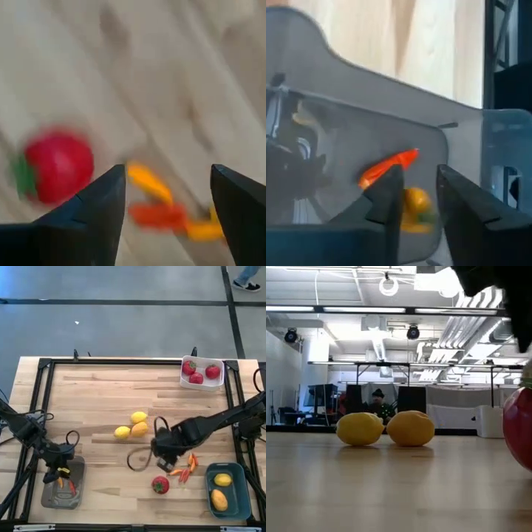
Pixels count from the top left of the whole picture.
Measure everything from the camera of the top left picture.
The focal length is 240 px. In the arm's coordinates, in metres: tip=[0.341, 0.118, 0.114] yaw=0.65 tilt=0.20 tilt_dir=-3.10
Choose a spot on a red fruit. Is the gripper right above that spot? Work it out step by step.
Red fruit: pixel (57, 166)
Going straight down, the gripper lands at: (182, 122)
Error right in the image ≈ -0.092 m
Error up in the image ≈ -0.025 m
Image right, in the arm's axes = (cos(yaw), sin(yaw)) = (cos(0.65), sin(0.65)) = (0.796, 0.605)
Image up, in the arm's axes = (-sin(yaw), cos(yaw)) = (-0.605, 0.796)
Move = error right × image right + error up × image up = -0.092 × (0.796, 0.605) + (-0.025) × (-0.605, 0.796) = (-0.058, -0.076) m
New position = tip + move = (0.341, 0.118) + (-0.058, -0.076) = (0.283, 0.042) m
Length of the move = √((-0.058)² + (-0.076)²) = 0.096 m
Lined up (within 0.02 m)? 0.096 ≥ 0.02, so no
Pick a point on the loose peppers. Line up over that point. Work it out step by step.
Loose peppers: pixel (163, 207)
Going straight down, the gripper lands at: (182, 122)
Error right in the image ≈ -0.016 m
Error up in the image ≈ -0.085 m
Image right, in the arm's axes = (cos(yaw), sin(yaw)) = (cos(0.65), sin(0.65)) = (0.796, 0.605)
Image up, in the arm's axes = (-sin(yaw), cos(yaw)) = (-0.605, 0.796)
Move = error right × image right + error up × image up = -0.016 × (0.796, 0.605) + (-0.085) × (-0.605, 0.796) = (0.039, -0.077) m
New position = tip + move = (0.341, 0.118) + (0.039, -0.077) = (0.380, 0.041) m
Length of the move = √(0.039² + (-0.077)²) = 0.086 m
Lined up to begin with (within 0.02 m)? 0.086 ≥ 0.02, so no
